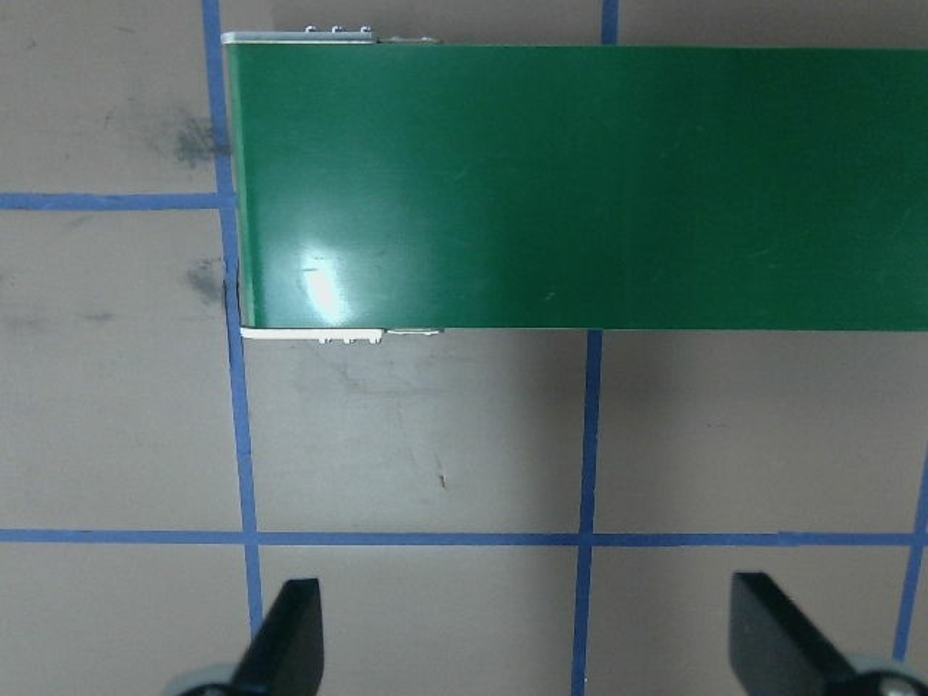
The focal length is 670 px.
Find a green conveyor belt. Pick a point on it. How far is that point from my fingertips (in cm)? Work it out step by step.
Where the fingertips would meet: pixel (519, 591), depth: about 16.0 cm
Green conveyor belt: pixel (580, 189), depth: about 36.4 cm
Ahead = object depth - fingertip depth = 36.4 - 16.0 = 20.4 cm
Right of the fingertips: about 4.8 cm
Down from the fingertips: about -14.4 cm
Total distance = sqrt(ahead^2 + right^2 + down^2) = sqrt(20.4^2 + 4.8^2 + (-14.4)^2) = 25.4 cm
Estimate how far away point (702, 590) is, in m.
0.49
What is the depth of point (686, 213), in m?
0.37
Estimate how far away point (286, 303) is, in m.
0.38
